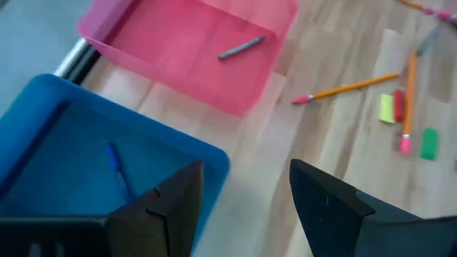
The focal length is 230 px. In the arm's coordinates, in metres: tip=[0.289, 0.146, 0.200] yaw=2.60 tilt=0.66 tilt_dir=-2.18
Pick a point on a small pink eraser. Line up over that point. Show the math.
Small pink eraser: at (405, 147)
Spot straight below the gripper: (229, 193)
Error right in the picture ≈ 0.261 m
Error up in the picture ≈ 0.066 m
Picture right, in the arm's axes = (cos(yaw), sin(yaw)) = (cos(2.60), sin(2.60)) = (-0.857, 0.516)
Picture up, in the arm's axes = (-sin(yaw), cos(yaw)) = (-0.516, -0.857)
Move = error right * picture right + error up * picture up = 0.261 * (-0.857, 0.516) + 0.066 * (-0.516, -0.857) = (-0.258, 0.078) m
Goal = tip + move = (0.289, 0.146) + (-0.258, 0.078) = (0.031, 0.224) m
Length of the move = sqrt((-0.258)^2 + 0.078^2) = 0.270 m
Lined up before moving (within 0.02 m)? 0.270 >= 0.02, so no
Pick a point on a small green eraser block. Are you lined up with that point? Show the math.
Small green eraser block: at (429, 149)
Spot straight below the gripper: (229, 193)
Error right in the picture ≈ 0.304 m
Error up in the picture ≈ 0.064 m
Picture right, in the arm's axes = (cos(yaw), sin(yaw)) = (cos(2.60), sin(2.60)) = (-0.857, 0.516)
Picture up, in the arm's axes = (-sin(yaw), cos(yaw)) = (-0.516, -0.857)
Move = error right * picture right + error up * picture up = 0.304 * (-0.857, 0.516) + 0.064 * (-0.516, -0.857) = (-0.294, 0.102) m
Goal = tip + move = (0.289, 0.146) + (-0.294, 0.102) = (-0.005, 0.248) m
Length of the move = sqrt((-0.294)^2 + 0.102^2) = 0.311 m
Lined up (within 0.02 m)? 0.311 >= 0.02, so no
